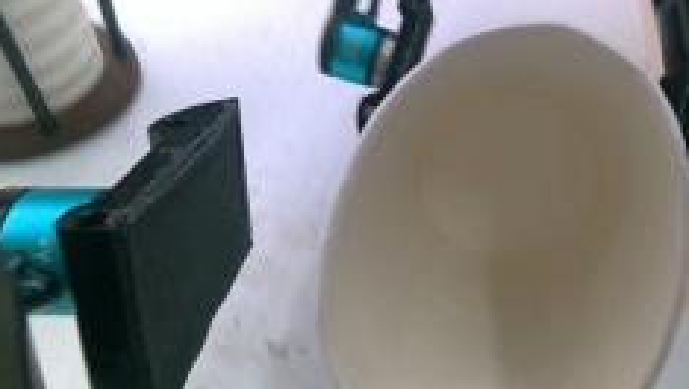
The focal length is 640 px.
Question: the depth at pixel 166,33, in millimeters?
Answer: 403 millimeters

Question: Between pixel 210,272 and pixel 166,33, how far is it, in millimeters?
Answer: 342 millimeters

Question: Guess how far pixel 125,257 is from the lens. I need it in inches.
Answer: 2.8 inches

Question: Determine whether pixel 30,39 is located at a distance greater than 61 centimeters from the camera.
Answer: no

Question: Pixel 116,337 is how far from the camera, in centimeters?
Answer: 7.4 centimeters

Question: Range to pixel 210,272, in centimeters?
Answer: 9.2 centimeters

